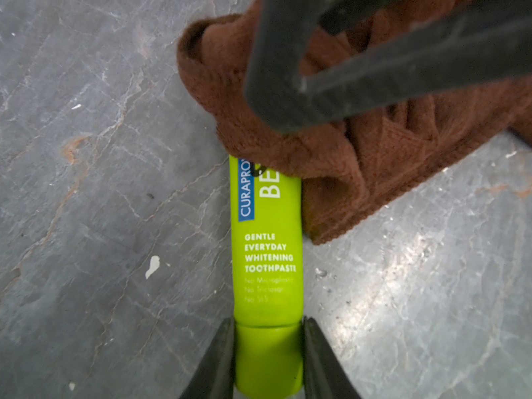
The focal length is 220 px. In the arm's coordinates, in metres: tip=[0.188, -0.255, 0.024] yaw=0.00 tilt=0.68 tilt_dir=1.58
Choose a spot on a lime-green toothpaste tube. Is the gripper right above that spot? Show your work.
Lime-green toothpaste tube: pixel (267, 248)
Where the gripper would land: (268, 327)
Error right in the image ≈ 0.000 m
Error up in the image ≈ 0.031 m
Image right, in the arm's axes = (cos(yaw), sin(yaw)) = (cos(0.00), sin(0.00)) = (1.000, 0.000)
Image up, in the arm's axes = (-sin(yaw), cos(yaw)) = (0.000, 1.000)
Move = error right * image right + error up * image up = 0.000 * (1.000, 0.000) + 0.031 * (0.000, 1.000) = (0.000, 0.031) m
Goal = tip + move = (0.188, -0.255) + (0.000, 0.031) = (0.188, -0.224) m
Distance to move = sqrt(0.000^2 + 0.031^2) = 0.031 m
Lined up (within 0.02 m)? 0.031 >= 0.02, so no
